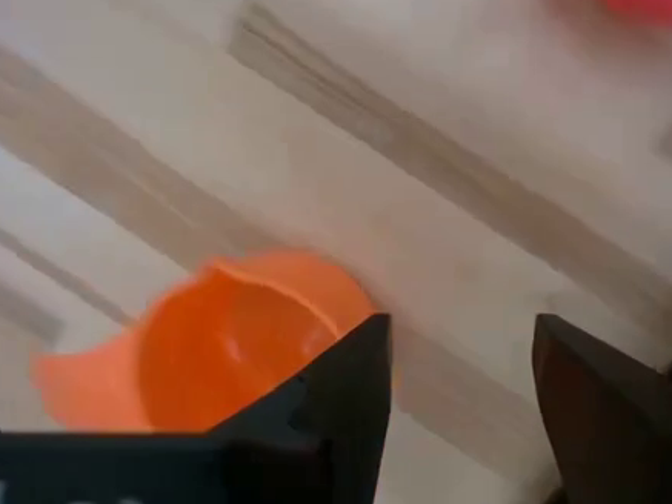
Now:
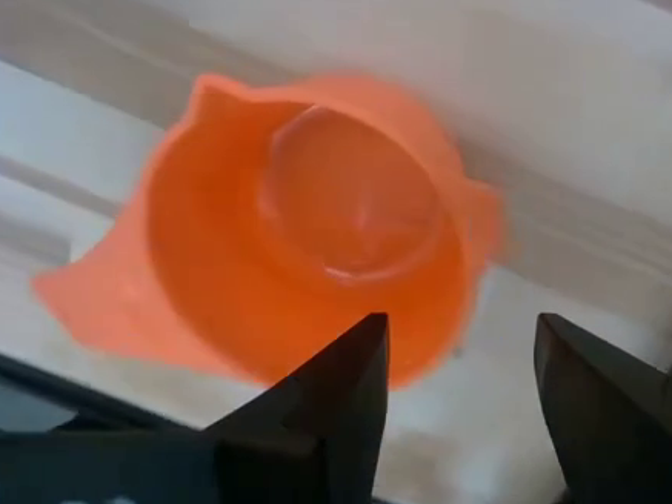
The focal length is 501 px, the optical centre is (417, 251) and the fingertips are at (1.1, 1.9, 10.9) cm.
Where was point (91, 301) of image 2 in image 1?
[75, 386]
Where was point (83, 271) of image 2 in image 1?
[80, 362]
